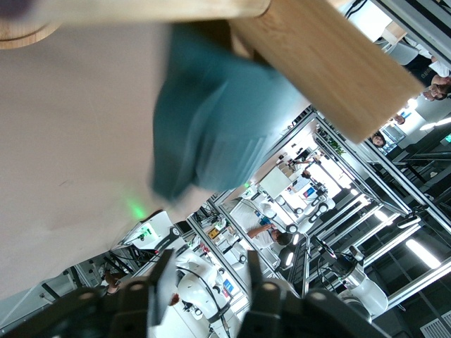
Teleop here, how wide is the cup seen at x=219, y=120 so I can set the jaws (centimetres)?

The cup seen at x=219, y=120: about 5.7 centimetres.

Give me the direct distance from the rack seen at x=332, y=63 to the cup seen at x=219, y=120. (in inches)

They're about 2.0 inches apart.

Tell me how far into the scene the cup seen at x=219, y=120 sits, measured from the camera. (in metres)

About 0.115 metres from the camera.

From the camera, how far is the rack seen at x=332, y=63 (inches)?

That's 3.0 inches.

